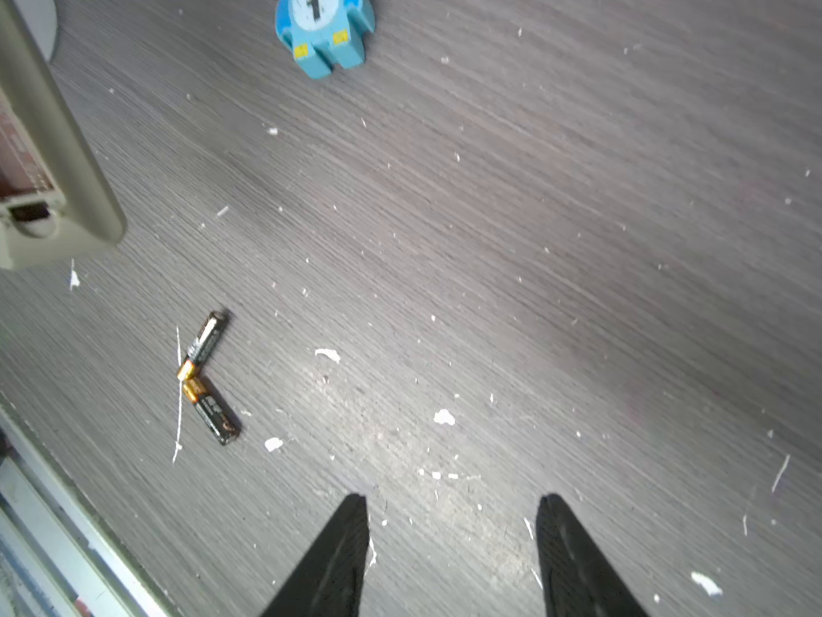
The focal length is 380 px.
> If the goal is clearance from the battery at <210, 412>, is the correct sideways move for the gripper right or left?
Right.
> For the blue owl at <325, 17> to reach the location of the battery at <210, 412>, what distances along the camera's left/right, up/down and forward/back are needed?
7 centimetres left, 21 centimetres down, 1 centimetre forward.
